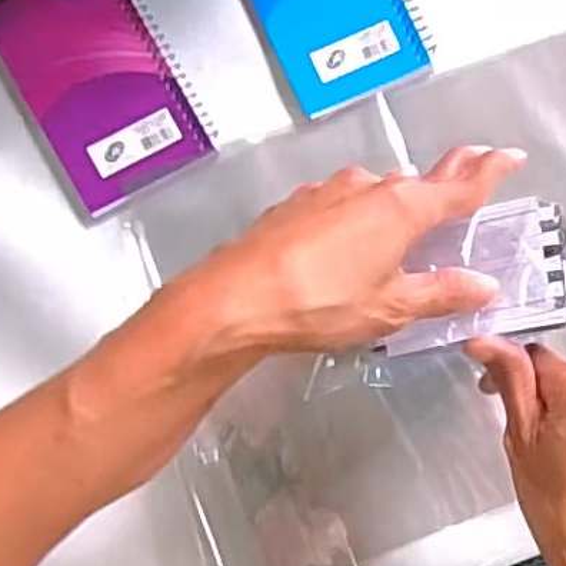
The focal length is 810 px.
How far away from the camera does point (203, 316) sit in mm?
267

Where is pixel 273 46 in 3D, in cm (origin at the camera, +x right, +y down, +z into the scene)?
(-0.2, -13.7, 49.9)

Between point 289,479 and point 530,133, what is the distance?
252 mm

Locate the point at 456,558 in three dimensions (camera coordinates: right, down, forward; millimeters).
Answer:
(102, 163, 455)

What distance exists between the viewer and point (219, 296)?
270 millimetres

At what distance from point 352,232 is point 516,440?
0.405 feet

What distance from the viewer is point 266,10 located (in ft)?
1.644

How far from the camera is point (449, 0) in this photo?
49.3 cm

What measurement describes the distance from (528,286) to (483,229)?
0.032 metres

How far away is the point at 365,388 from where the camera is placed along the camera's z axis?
1.540 feet

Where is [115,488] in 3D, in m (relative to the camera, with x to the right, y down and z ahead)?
(-0.053, 0.068, 0.273)

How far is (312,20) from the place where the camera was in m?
0.498

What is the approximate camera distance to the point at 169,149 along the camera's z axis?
0.495m

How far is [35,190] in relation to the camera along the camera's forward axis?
1.646 feet

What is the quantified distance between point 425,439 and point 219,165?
0.659 feet

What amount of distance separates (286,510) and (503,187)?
9.05 inches

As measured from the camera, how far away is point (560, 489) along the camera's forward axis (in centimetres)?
31.8
